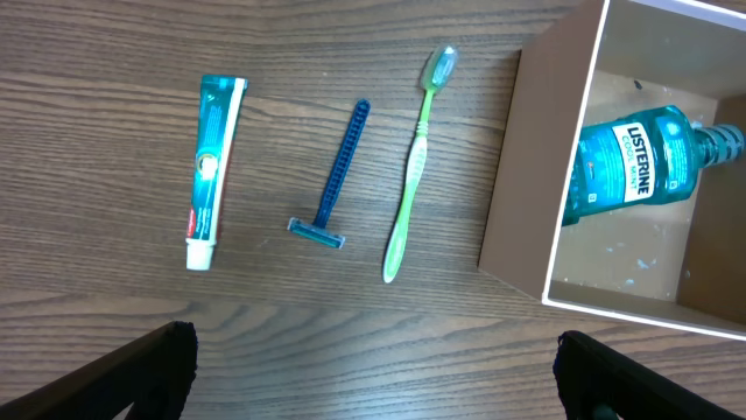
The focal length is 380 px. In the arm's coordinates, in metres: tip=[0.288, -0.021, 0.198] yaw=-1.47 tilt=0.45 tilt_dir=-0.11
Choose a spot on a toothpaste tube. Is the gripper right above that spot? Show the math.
Toothpaste tube: pixel (222, 97)
Spot straight below the gripper: (346, 247)
Gap right in the image ≈ -0.093 m
Gap up in the image ≈ 0.114 m
Image right, in the arm's axes = (cos(yaw), sin(yaw)) = (cos(-1.47), sin(-1.47)) = (0.101, -0.995)
Image up, in the arm's axes = (-sin(yaw), cos(yaw)) = (0.995, 0.101)
Move = gap right · image right + gap up · image up = -0.093 · (0.101, -0.995) + 0.114 · (0.995, 0.101) = (0.104, 0.104) m
Target = tip + move = (0.288, -0.021) + (0.104, 0.104) = (0.392, 0.083) m
Distance to move = √(0.104² + 0.104²) = 0.147 m
Lined up (within 0.02 m)? 0.147 ≥ 0.02, so no
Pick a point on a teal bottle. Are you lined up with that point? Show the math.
Teal bottle: pixel (644, 155)
Spot straight below the gripper: (346, 247)
Gap right in the image ≈ 0.217 m
Gap up in the image ≈ 0.072 m
Image right, in the arm's axes = (cos(yaw), sin(yaw)) = (cos(-1.47), sin(-1.47)) = (0.101, -0.995)
Image up, in the arm's axes = (-sin(yaw), cos(yaw)) = (0.995, 0.101)
Move = gap right · image right + gap up · image up = 0.217 · (0.101, -0.995) + 0.072 · (0.995, 0.101) = (0.094, -0.209) m
Target = tip + move = (0.288, -0.021) + (0.094, -0.209) = (0.382, -0.230) m
Distance to move = √(0.094² + (-0.209)²) = 0.229 m
Lined up (within 0.02 m)? 0.229 ≥ 0.02, so no
